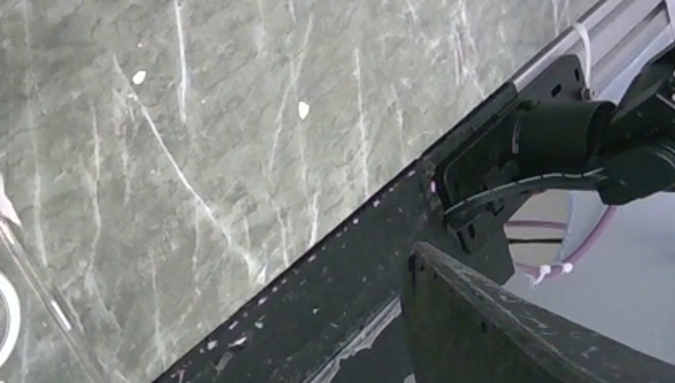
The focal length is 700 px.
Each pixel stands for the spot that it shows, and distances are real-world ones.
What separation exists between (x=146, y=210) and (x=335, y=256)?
131 mm

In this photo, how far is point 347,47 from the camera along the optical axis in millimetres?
421

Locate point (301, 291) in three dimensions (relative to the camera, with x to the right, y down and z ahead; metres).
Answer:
(-0.022, 0.057, 0.401)

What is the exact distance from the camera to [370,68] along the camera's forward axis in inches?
17.21

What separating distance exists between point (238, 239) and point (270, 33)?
11.4 centimetres

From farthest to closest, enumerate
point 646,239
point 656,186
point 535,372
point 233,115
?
1. point 646,239
2. point 656,186
3. point 233,115
4. point 535,372

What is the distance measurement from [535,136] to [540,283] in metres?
0.13

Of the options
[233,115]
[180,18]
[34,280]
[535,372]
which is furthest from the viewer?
[233,115]

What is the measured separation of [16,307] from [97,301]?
39 mm

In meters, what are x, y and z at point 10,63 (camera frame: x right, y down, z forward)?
(-0.139, -0.054, 0.277)

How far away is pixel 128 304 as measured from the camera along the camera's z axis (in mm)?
323

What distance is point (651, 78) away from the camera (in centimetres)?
45.2

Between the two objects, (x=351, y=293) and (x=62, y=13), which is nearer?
(x=62, y=13)

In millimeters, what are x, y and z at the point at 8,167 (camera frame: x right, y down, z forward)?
(-140, -10, 279)

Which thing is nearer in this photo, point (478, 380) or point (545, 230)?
point (478, 380)

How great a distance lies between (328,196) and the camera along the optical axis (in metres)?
0.42

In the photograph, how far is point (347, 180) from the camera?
1.397 ft

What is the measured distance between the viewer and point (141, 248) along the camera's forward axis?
0.33 meters

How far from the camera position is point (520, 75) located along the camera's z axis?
1.826ft

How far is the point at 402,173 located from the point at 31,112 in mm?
250

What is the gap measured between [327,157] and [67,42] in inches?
6.68

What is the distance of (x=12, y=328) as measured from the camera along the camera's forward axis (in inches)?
11.06

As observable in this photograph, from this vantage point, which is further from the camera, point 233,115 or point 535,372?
point 233,115
